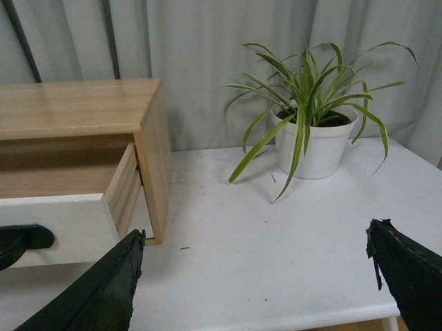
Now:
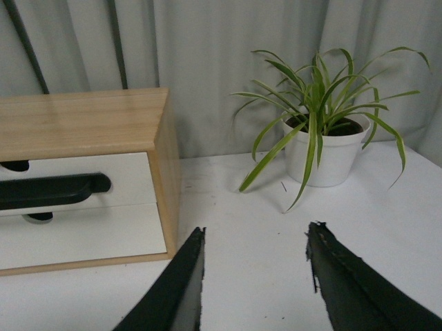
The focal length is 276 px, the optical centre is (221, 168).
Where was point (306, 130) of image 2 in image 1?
[295, 121]
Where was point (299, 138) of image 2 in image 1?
[288, 130]
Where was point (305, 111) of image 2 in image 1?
[295, 104]
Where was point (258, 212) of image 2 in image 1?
[247, 202]
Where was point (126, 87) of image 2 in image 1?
[118, 77]
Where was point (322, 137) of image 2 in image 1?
[310, 128]
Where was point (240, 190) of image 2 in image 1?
[230, 181]
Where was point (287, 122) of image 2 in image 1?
[277, 115]
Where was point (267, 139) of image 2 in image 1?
[258, 133]
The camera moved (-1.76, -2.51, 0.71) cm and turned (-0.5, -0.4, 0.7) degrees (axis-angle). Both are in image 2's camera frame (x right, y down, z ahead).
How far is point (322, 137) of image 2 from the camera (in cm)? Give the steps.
Same point in image 1: (310, 128)
Lens distortion: small
With the camera's turn undone = (310, 128) rotated by (0.5, 0.4, -0.7) degrees = (312, 124)
Shift in y = 124 - 137 = -13 px
Pixels from centre = 124 - 168 = -44 px
Depth = (focal length * move down - pixels from centre * move ahead) / shift = (276 * (-2.51) - (-44) * 0.71) / (-13) = (-692.76 - (-31.24)) / (-13) = -661.52 / (-13) = 50.9 cm
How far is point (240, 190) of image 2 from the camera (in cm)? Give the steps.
Same point in image 1: (230, 181)
Lens distortion: small
With the camera's turn undone = (230, 181) rotated by (0.5, 0.4, -0.7) degrees = (232, 178)
Shift in y = 178 - 190 = -12 px
Pixels from centre = 178 - 168 = 10 px
Depth = (focal length * move down - pixels from centre * move ahead) / shift = (276 * (-2.51) - 10 * 0.71) / (-12) = (-692.76 - 7.1) / (-12) = -699.86 / (-12) = 58.3 cm
